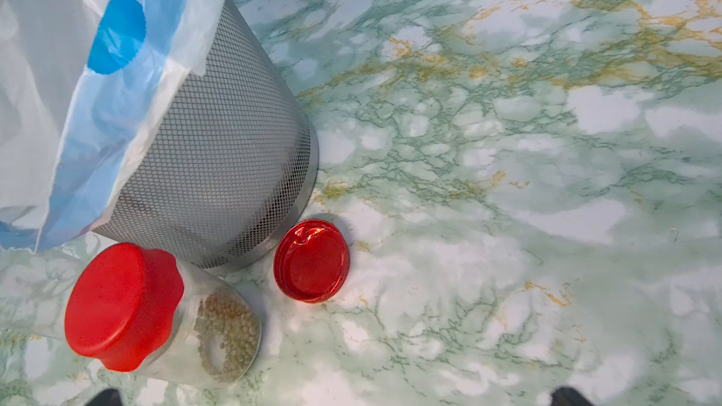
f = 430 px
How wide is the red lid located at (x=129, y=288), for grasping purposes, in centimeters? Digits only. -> 6.8
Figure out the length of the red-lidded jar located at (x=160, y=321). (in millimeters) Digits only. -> 136
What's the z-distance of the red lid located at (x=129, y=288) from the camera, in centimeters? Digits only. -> 26.0
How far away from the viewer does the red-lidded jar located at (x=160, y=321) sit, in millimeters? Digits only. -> 263
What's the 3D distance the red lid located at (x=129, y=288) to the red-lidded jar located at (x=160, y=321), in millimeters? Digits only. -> 26
